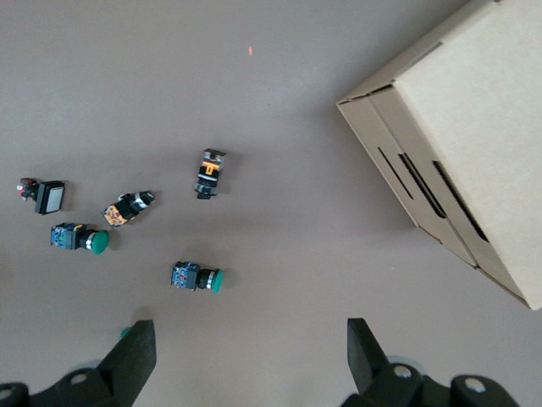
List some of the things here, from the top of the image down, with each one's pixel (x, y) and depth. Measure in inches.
1. white cardboard box: [453, 123]; 10.0 in
2. small black robot: [211, 167]; 19.0 in
3. small black robot: [47, 196]; 19.6 in
4. small black robot: [128, 206]; 19.9 in

